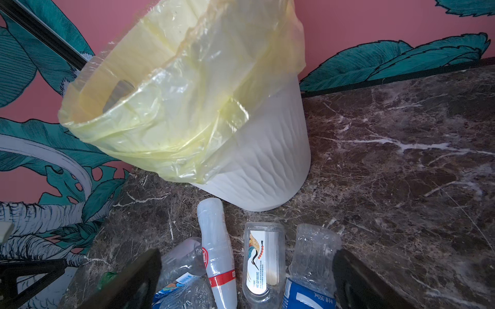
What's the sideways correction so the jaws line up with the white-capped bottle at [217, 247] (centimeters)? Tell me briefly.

Estimate: 5.1 cm left.

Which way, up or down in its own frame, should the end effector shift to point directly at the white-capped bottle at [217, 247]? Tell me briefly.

Move down.

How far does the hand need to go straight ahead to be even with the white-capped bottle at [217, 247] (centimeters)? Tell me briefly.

Something like 14.6 cm.

